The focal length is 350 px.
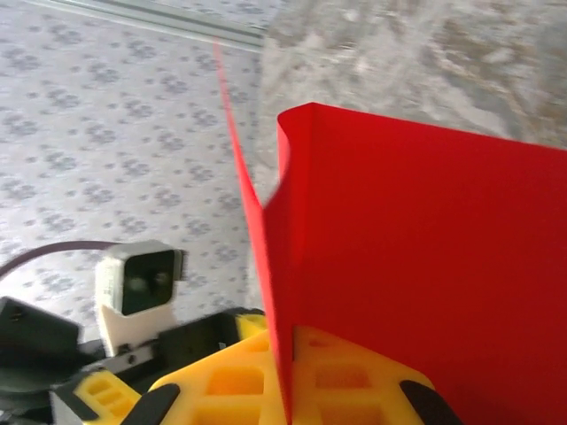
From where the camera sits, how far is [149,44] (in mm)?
660

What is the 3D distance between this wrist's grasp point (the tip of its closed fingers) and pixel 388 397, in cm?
3.9

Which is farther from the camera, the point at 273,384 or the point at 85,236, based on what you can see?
the point at 85,236

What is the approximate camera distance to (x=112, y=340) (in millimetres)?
226

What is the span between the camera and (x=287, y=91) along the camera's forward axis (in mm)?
541

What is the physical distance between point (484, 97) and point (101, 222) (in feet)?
2.142

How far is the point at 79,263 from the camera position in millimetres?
648

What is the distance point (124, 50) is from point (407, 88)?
0.580 meters

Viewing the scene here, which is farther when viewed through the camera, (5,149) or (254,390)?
(5,149)

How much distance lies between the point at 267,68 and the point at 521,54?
512 mm

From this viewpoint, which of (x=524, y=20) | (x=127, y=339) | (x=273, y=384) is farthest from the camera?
(x=127, y=339)

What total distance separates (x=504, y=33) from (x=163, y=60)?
62.4 centimetres

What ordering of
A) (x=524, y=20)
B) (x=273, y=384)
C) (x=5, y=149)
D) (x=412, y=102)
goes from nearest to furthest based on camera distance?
1. (x=273, y=384)
2. (x=524, y=20)
3. (x=412, y=102)
4. (x=5, y=149)

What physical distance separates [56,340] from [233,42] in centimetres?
63.1

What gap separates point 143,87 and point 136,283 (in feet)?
1.835

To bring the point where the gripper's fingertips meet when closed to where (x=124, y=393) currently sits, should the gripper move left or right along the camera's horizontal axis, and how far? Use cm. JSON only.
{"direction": "left", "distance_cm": 7.9}

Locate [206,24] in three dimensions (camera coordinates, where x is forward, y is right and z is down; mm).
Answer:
(663, -150, -364)

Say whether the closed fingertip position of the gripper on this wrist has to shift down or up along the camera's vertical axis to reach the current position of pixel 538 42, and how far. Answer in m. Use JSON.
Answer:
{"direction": "up", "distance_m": 0.128}

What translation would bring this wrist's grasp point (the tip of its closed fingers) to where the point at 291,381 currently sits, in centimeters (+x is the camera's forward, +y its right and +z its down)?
(-3.0, 0.0, -0.4)

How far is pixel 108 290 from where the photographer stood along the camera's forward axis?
0.216 metres

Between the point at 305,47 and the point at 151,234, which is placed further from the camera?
the point at 151,234

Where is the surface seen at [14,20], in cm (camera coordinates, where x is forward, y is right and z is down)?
(58.4, -45.9, -32.7)

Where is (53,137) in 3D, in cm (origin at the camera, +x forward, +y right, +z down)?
(61.7, -41.6, -13.6)

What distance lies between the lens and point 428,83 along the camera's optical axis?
263 millimetres

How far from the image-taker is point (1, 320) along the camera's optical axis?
0.225m

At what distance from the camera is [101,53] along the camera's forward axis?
2.078ft

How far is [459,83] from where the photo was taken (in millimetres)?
236
